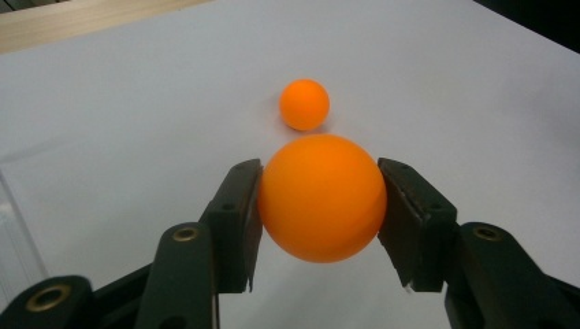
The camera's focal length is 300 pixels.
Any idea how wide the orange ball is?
3.4 cm
